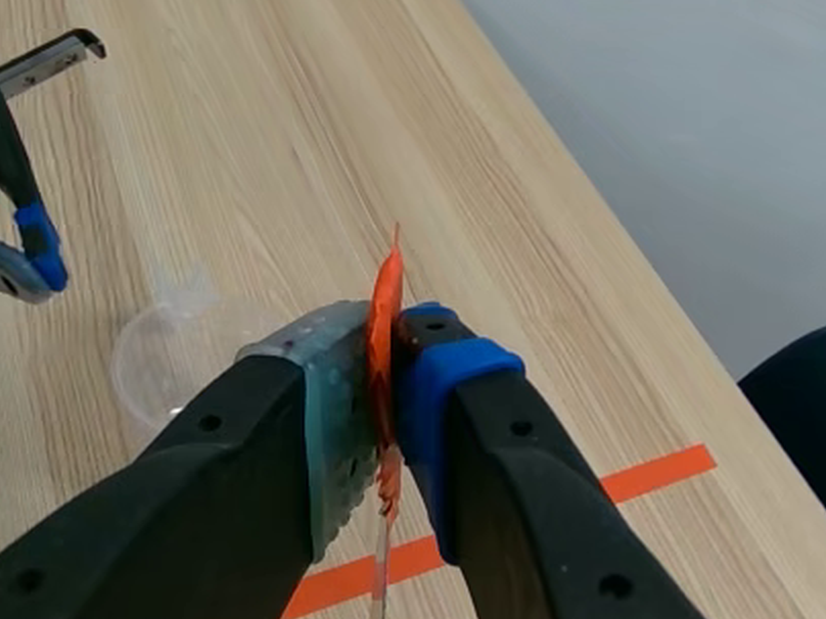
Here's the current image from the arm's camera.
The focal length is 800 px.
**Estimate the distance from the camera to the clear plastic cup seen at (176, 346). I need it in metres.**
~0.457m

